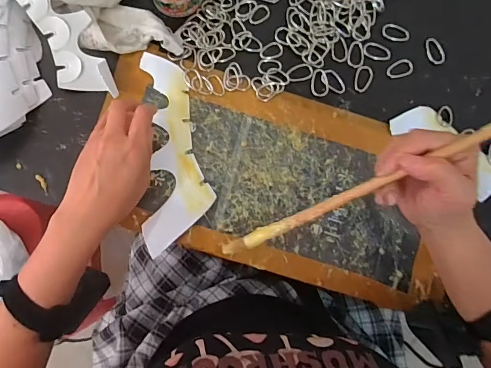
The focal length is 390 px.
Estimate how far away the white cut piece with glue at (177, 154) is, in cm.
45.0
